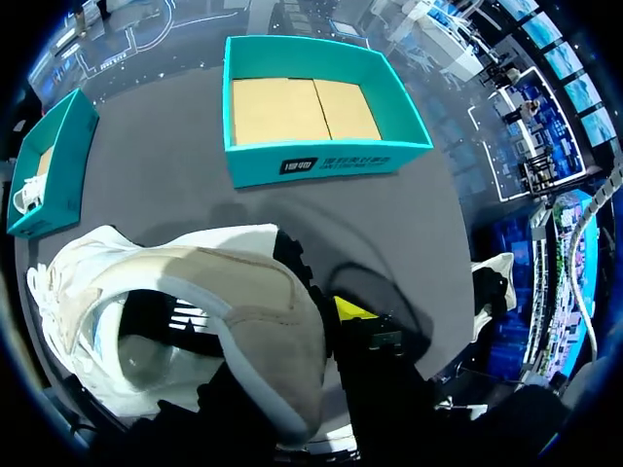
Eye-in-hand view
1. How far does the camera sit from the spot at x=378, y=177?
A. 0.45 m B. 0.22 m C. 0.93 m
A
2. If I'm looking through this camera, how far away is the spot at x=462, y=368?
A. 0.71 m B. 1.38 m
B
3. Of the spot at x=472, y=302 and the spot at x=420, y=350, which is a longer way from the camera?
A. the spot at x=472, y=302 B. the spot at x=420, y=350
A
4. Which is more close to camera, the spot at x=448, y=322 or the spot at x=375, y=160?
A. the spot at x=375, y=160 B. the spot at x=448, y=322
A
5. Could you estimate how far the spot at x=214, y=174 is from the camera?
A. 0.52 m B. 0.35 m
B
